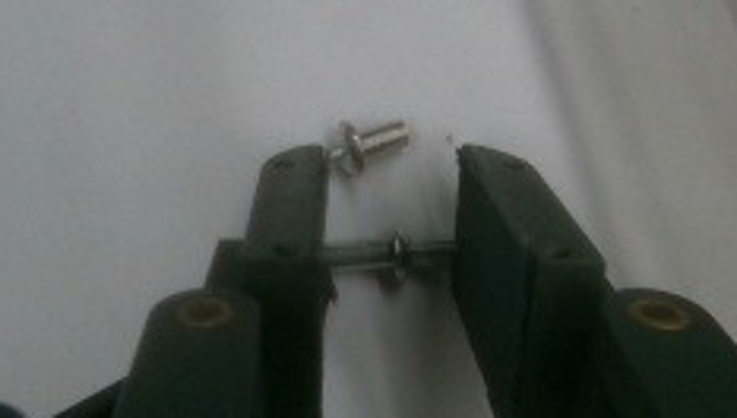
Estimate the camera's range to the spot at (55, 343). Maybe 111 millimeters.
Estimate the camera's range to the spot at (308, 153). Maybe 112 millimeters.
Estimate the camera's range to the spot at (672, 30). Maybe 121 millimeters.
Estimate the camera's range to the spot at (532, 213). Maybe 78 millimeters.
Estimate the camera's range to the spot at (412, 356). Maybe 113 millimeters.
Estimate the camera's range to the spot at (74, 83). Maybe 116 millimeters.
